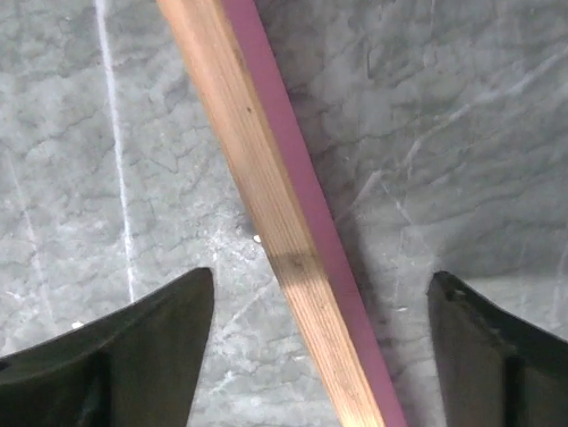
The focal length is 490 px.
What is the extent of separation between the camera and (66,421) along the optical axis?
0.073 meters

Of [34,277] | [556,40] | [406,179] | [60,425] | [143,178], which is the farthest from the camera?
[34,277]

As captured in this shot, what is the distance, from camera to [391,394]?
0.570 ft

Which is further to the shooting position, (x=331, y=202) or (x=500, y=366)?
(x=331, y=202)

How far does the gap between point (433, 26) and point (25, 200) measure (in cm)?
15.2

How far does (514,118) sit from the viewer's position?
123 mm

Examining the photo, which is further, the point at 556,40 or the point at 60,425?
the point at 556,40

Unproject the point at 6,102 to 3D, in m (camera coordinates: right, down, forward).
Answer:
(-0.089, -0.036, 0.170)

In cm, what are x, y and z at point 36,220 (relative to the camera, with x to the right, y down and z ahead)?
(-9.0, 0.3, 19.1)

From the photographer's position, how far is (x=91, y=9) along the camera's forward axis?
0.478 ft

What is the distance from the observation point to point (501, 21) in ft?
0.374

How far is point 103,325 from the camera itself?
0.103 metres

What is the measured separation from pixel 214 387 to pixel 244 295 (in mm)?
53

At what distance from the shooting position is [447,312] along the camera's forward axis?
4.60 inches

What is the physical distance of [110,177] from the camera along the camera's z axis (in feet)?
0.563

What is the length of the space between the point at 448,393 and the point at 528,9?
95 millimetres

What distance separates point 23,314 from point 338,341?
144 millimetres

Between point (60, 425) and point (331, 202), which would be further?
point (331, 202)

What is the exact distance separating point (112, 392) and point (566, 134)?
0.120 metres

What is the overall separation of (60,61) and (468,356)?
14.2 cm

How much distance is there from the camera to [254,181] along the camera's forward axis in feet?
0.425

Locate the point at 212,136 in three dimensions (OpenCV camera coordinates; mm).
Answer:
(-21, -23, 153)

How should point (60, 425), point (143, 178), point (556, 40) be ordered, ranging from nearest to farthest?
point (60, 425) < point (556, 40) < point (143, 178)
